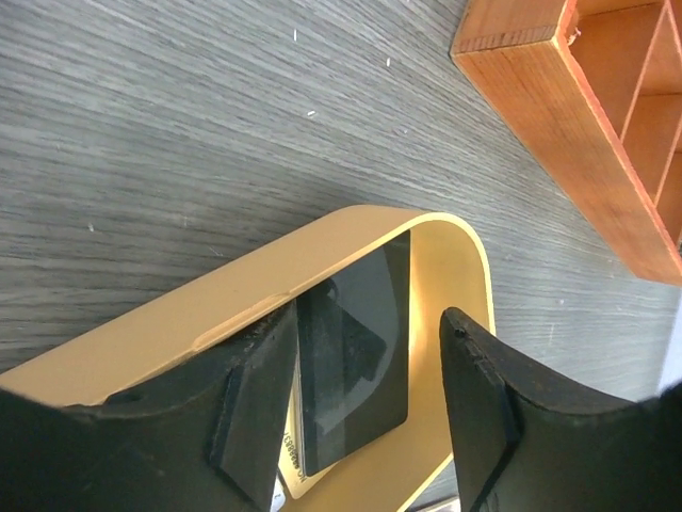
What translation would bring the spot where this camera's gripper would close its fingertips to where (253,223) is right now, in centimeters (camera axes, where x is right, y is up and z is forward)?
(-3.6, 2.9, 0.3)

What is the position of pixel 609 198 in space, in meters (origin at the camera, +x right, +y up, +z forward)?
(0.166, 0.035, 0.273)

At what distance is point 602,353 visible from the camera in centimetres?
39.8

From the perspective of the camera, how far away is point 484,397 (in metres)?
0.084

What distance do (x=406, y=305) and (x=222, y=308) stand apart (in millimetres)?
81

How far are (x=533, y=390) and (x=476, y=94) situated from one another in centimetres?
17.7

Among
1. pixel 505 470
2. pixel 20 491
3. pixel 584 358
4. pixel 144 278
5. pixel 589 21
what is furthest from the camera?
pixel 584 358

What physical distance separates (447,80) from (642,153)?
0.576ft

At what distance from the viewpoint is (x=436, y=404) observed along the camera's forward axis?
19.6 centimetres

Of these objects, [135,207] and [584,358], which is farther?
[584,358]

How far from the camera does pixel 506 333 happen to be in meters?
0.276

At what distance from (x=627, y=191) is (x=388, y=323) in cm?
18.0

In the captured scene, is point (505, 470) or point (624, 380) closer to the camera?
point (505, 470)

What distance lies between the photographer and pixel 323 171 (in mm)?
166

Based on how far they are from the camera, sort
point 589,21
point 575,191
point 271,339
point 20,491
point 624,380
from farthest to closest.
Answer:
point 624,380, point 575,191, point 589,21, point 271,339, point 20,491

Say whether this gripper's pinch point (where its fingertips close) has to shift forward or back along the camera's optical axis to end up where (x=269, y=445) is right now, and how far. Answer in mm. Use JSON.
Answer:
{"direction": "back", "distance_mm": 38}

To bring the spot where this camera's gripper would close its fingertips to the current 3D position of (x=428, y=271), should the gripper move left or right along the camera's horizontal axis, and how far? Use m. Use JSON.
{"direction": "right", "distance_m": 0.027}

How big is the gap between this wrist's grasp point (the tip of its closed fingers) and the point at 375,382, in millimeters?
41

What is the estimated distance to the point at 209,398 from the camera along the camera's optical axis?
7.5 cm

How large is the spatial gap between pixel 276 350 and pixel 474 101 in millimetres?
158

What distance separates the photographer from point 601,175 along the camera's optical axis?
247 millimetres

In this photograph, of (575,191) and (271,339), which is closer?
(271,339)

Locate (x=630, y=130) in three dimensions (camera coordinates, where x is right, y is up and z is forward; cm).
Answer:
(19.7, 8.5, 29.9)

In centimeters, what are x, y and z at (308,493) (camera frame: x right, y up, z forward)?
(-1.2, -9.0, 17.5)

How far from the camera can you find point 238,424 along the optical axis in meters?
0.086

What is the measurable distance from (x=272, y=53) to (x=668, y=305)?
58.1 centimetres

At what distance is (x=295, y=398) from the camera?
0.511 feet
